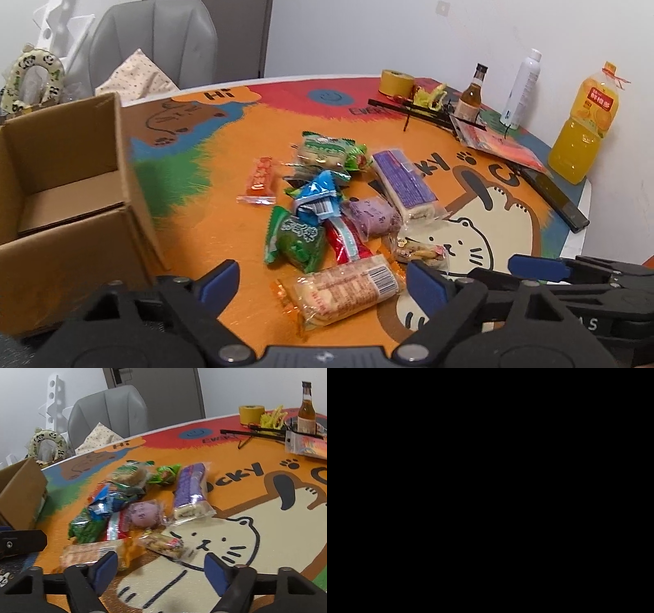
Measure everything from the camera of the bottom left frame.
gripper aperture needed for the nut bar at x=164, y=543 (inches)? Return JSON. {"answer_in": 0.9}
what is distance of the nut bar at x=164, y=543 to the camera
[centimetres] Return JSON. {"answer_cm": 23.9}
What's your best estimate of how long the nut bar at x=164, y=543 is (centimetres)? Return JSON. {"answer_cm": 6.4}
